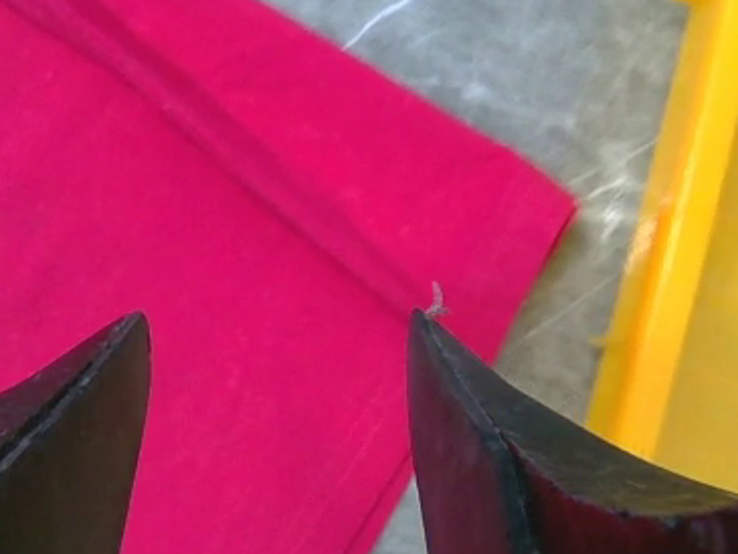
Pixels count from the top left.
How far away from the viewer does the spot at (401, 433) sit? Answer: 11.1 in.
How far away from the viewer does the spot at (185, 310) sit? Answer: 10.9 in.
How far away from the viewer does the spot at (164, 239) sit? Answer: 10.8 in.
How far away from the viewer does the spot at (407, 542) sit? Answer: 11.2 in.
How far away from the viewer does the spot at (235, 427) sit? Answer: 10.9 in.
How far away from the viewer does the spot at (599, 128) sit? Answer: 11.5 in.
